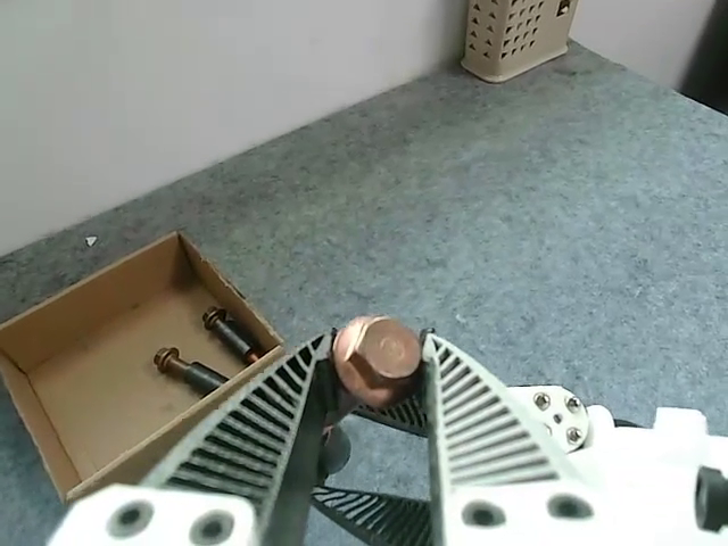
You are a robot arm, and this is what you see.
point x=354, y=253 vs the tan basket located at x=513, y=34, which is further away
the tan basket located at x=513, y=34
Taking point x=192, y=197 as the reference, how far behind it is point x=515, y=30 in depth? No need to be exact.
10 cm
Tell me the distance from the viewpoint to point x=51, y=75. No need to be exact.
41 cm
